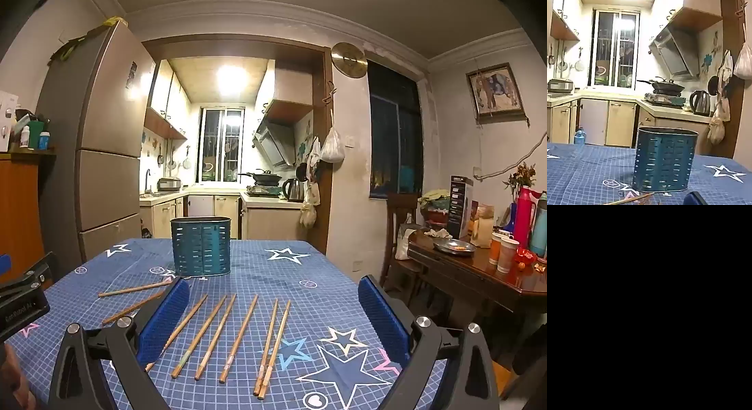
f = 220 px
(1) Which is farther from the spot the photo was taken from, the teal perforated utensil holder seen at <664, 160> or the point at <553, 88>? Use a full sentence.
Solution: Of the teal perforated utensil holder seen at <664, 160> and the point at <553, 88>, the one farther from the camera is the point at <553, 88>.
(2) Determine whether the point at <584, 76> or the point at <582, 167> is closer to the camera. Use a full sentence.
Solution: Checking the point at <584, 76> against the point at <582, 167>, the one with less depth is the point at <582, 167>.
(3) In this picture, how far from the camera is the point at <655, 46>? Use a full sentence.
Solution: The photo places the point at <655, 46> at a depth of 3.13 meters.
